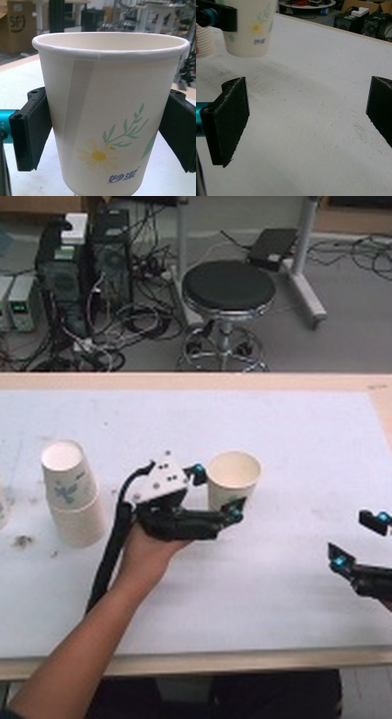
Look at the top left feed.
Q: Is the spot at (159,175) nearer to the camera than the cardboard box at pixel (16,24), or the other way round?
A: the spot at (159,175)
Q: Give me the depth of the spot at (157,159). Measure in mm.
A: 229 mm
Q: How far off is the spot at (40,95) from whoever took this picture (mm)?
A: 90 mm
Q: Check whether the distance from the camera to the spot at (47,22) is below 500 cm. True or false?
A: true
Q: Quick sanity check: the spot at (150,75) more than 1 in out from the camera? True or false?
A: true
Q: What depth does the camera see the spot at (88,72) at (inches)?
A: 2.5 in
